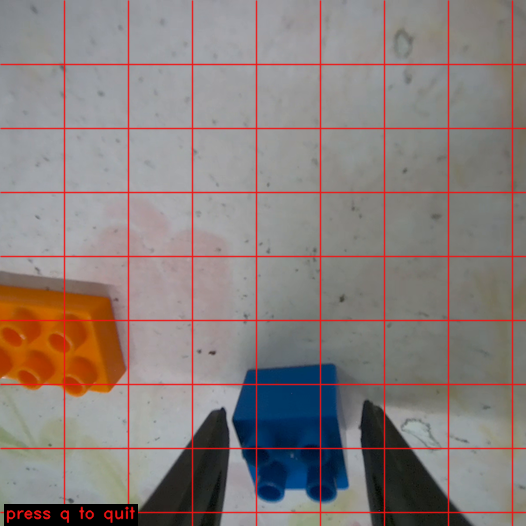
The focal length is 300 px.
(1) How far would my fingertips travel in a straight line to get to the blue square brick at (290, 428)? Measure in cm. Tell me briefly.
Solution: Roughly 1.2 centimetres.
